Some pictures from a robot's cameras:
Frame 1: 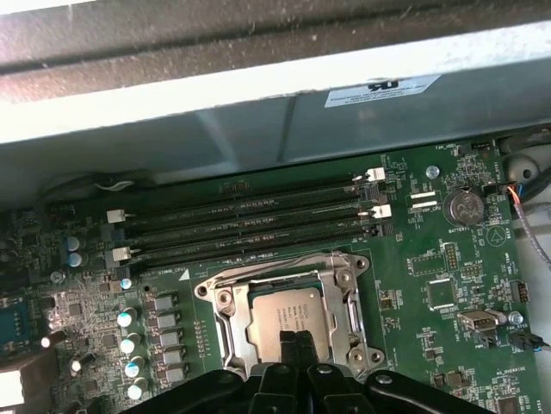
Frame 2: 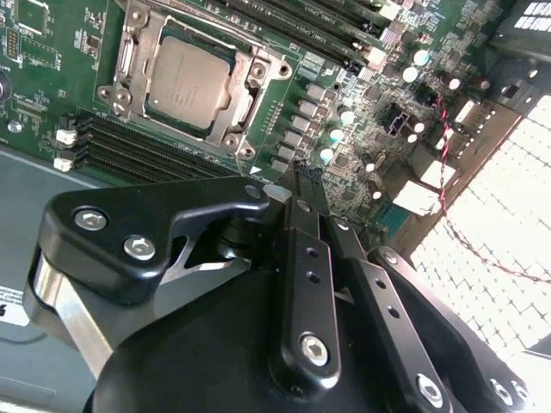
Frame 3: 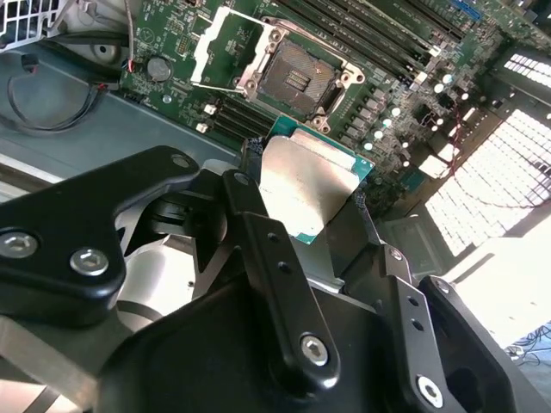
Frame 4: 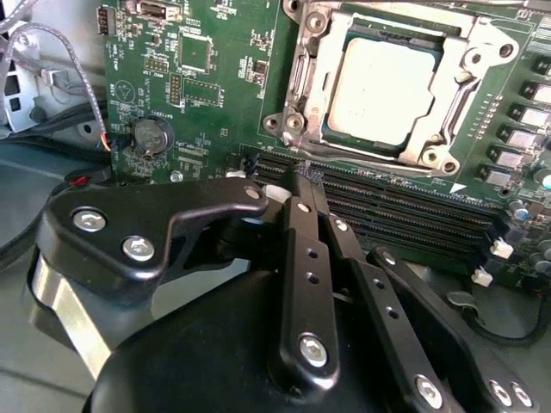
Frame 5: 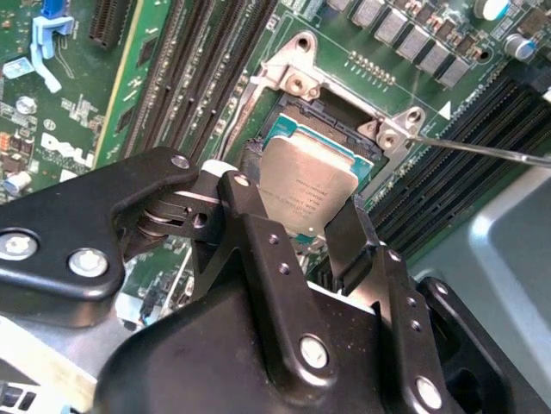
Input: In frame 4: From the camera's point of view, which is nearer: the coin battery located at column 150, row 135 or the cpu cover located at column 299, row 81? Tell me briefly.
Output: The cpu cover, I think.
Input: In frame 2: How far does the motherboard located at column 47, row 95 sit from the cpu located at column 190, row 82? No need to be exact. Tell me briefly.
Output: ~0.09 meters
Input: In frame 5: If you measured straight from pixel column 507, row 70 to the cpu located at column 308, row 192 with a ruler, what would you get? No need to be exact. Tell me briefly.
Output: Best guess: 0.09 meters.
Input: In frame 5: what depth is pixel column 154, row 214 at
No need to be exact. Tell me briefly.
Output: Approximately 0.10 meters.
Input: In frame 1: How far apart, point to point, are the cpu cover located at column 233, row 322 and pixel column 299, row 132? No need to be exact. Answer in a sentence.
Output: It's about 0.12 meters.
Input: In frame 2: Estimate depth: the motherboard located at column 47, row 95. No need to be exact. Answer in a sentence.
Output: That's 0.21 meters.
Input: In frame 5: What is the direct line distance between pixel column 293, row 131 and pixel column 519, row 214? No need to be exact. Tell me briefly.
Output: Somewhere around 0.11 meters.
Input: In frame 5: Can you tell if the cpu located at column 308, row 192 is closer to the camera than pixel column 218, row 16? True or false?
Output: false
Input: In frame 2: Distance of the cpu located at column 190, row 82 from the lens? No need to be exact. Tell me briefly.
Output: Close to 0.19 meters.
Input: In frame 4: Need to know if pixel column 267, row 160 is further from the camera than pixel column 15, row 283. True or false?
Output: true
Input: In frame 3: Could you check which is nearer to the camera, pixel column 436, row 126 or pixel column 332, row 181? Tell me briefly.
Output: Pixel column 332, row 181.
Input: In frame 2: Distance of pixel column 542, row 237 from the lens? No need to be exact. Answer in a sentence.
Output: Pixel column 542, row 237 sits about 0.14 meters away.
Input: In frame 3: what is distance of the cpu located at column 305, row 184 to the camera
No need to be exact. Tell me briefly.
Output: 0.15 meters from the camera.
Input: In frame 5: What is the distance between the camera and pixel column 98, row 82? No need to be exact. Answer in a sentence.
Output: It's roughly 0.14 meters from the lens.
